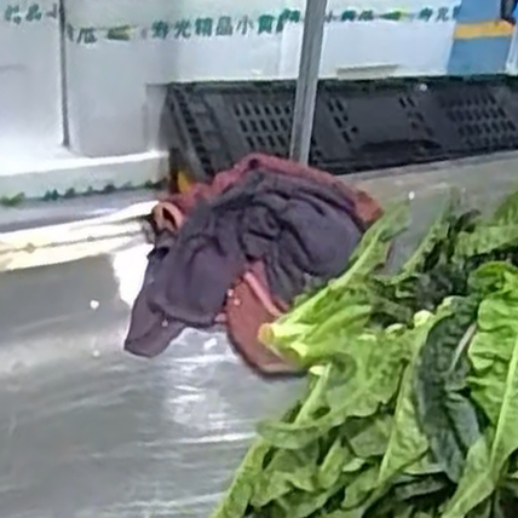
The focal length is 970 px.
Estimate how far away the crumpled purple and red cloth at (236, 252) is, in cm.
89.9
